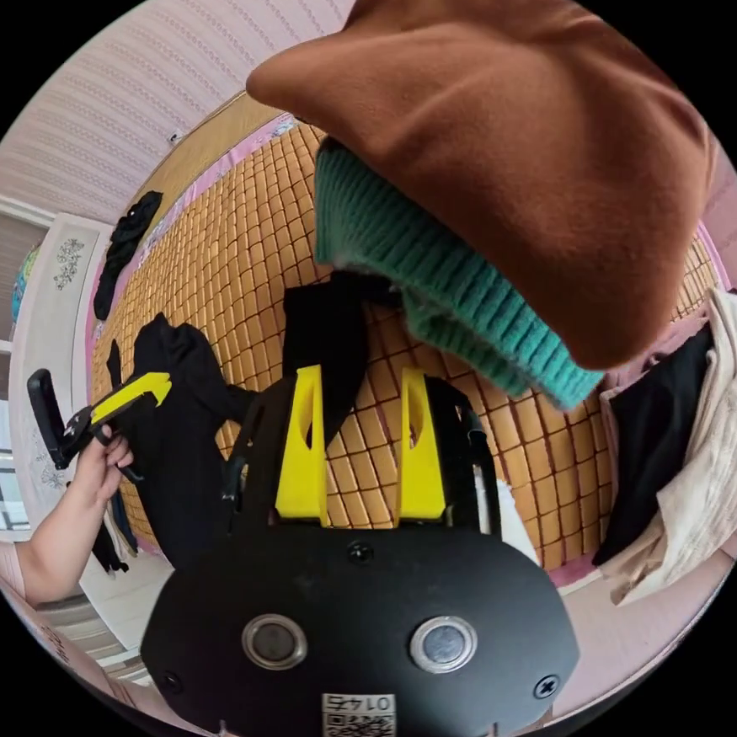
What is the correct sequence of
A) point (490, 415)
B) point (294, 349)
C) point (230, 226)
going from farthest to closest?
1. point (230, 226)
2. point (294, 349)
3. point (490, 415)

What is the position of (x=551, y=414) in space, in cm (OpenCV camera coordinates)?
(20.0, 5.0, 21.1)

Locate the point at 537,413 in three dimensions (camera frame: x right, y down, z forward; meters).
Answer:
(0.184, 0.048, 0.217)

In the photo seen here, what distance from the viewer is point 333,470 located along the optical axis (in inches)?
10.83

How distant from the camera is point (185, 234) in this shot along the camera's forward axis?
438 mm

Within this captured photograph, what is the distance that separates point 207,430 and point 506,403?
1.447ft

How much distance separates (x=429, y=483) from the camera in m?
0.065

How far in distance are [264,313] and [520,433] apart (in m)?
0.368

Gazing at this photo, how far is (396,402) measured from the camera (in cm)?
26.5

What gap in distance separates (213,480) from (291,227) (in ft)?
1.456

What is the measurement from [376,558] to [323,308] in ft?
0.914

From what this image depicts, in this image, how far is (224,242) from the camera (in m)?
0.373

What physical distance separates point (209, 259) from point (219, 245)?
0.116 feet

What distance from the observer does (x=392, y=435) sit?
26.0cm

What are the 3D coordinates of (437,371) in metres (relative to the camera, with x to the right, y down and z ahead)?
(0.076, 0.004, 0.253)

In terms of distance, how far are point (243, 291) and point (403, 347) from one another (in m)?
0.275

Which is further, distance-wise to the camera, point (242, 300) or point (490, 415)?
point (242, 300)

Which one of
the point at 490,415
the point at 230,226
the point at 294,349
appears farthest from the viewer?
the point at 230,226

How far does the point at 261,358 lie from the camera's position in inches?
12.56

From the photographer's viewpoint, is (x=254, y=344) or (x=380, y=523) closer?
(x=380, y=523)

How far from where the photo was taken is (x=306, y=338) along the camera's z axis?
0.294 metres

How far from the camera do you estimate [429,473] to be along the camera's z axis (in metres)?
0.068

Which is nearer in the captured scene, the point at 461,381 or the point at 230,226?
the point at 461,381
